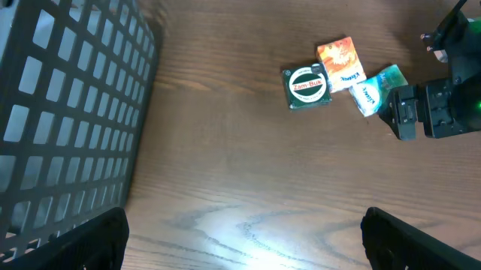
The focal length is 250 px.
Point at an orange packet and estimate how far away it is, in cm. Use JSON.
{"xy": [338, 57], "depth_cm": 37.1}
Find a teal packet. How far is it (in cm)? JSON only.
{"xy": [370, 92], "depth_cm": 35.6}
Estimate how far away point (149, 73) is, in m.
0.376
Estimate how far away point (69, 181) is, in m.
0.230
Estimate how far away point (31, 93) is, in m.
0.170
